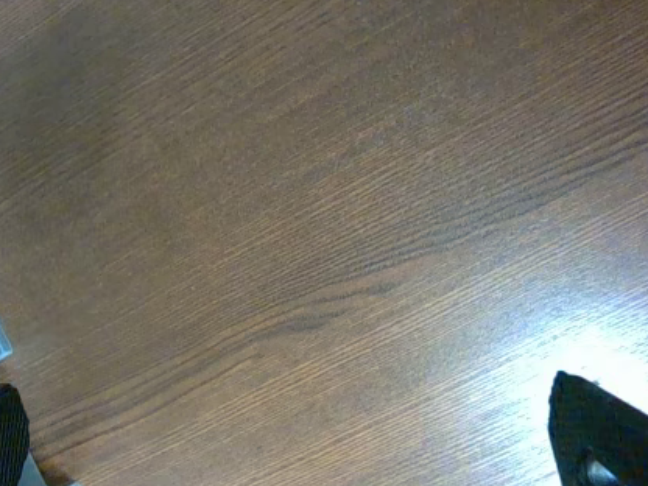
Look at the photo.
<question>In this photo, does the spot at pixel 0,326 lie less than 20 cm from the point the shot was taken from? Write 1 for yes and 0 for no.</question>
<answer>0</answer>
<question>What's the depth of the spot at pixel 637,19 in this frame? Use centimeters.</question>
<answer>The camera is 32.8 cm from the spot at pixel 637,19.</answer>
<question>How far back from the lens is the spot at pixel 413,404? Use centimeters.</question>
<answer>The depth is 33.9 cm.</answer>
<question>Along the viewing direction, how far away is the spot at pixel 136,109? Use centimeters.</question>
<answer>Its depth is about 33.1 cm.</answer>
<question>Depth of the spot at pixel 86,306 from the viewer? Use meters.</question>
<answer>That's 0.337 m.</answer>
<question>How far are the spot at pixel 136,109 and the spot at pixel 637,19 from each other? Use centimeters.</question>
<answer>Straight line: 32.4 cm.</answer>
